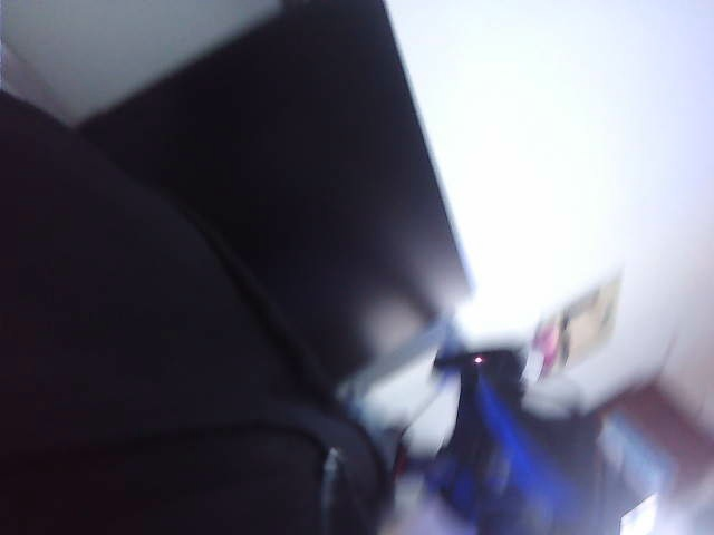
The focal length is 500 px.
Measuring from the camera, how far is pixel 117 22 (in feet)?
1.384

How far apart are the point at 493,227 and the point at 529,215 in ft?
0.216

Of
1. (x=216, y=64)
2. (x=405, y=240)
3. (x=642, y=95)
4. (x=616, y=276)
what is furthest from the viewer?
(x=616, y=276)

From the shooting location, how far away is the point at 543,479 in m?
0.248

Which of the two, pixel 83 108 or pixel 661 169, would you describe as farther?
pixel 661 169

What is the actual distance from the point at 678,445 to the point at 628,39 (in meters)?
1.324

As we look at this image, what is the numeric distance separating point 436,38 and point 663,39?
1.152ft

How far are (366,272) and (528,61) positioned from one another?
32.9 cm

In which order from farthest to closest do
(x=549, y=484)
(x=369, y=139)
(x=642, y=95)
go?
(x=642, y=95), (x=369, y=139), (x=549, y=484)

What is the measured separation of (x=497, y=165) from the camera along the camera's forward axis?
729 mm

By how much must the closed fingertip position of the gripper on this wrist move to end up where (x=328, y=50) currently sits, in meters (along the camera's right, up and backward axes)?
(-0.023, 0.223, -0.336)

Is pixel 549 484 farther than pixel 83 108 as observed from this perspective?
No

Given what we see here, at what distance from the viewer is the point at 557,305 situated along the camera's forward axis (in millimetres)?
1071

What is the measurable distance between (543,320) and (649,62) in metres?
0.550

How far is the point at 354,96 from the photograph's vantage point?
471 millimetres

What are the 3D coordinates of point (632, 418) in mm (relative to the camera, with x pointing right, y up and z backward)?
(822, -464, -1576)

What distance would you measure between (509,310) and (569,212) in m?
0.241

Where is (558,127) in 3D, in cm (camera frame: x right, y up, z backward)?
(27.2, 20.1, -72.1)

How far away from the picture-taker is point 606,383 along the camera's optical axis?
1.467 metres

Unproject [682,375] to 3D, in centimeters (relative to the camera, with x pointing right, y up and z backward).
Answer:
(100.6, -33.9, -162.2)

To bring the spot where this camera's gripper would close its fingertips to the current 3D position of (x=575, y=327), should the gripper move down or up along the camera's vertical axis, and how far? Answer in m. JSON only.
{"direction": "down", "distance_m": 0.095}

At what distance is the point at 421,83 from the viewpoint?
0.592 metres

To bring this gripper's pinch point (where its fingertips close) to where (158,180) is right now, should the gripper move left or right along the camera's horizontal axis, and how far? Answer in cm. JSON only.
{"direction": "left", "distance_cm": 17.6}

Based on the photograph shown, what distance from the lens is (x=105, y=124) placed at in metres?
0.402

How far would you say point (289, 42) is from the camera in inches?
16.31

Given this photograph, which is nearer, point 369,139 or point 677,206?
point 369,139

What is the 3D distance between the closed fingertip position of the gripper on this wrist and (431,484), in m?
0.239
